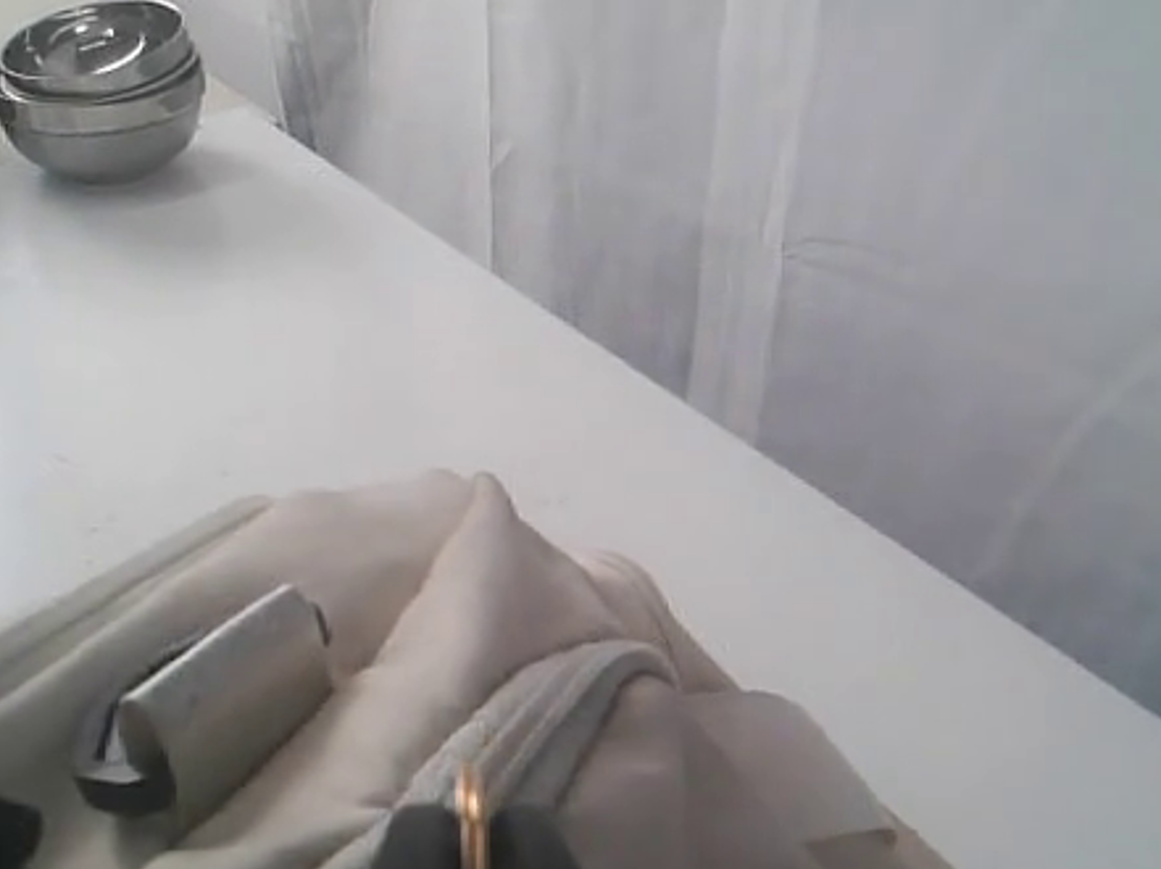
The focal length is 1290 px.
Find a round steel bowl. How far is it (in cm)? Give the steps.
Position in the image: (106, 46)
Edge pixels: (3, 48), (193, 48)
Size in the image = 193 - 3 = 190 px
Physical size: about 13.4 cm
Depth = focal length * physical size / size in the image = 1290 * 13.4 / 190 = 91.0 cm
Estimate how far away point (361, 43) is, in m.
1.016
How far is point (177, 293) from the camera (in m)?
0.782
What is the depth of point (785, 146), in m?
0.667
